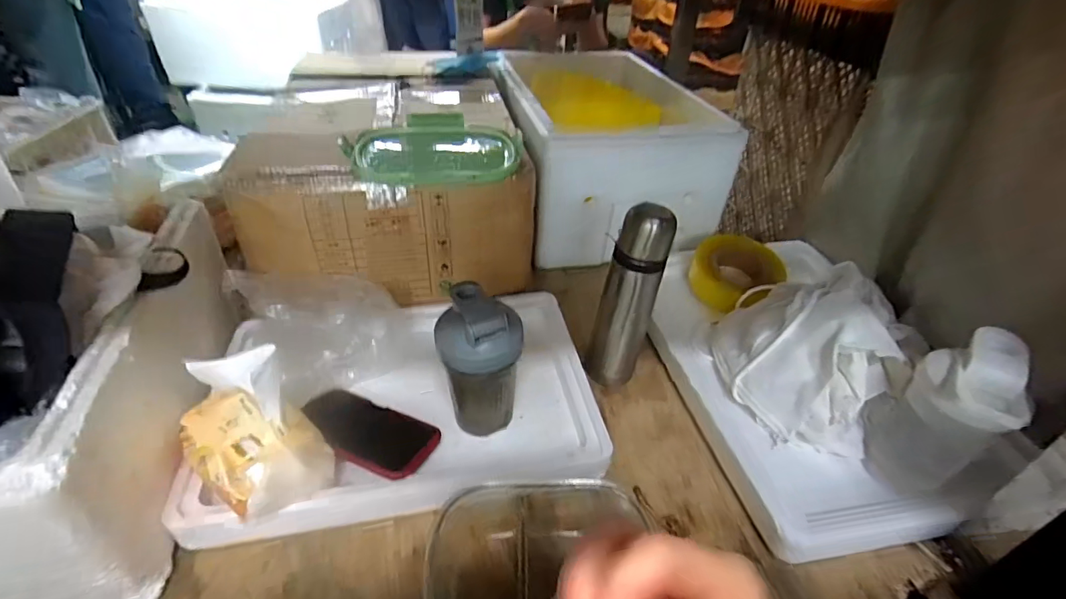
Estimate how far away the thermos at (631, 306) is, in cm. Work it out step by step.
Edge pixels: (656, 203), (601, 384)
Real size across the line of sight ≈ 24.0 cm
Apparent size = sqrt((656 - 601)^2 + (384 - 203)^2) = 189 px
Focal length ≈ 490 px
Distance = focal length * real size / apparent size = 490 * 24.0 / 189 = 62.2 cm
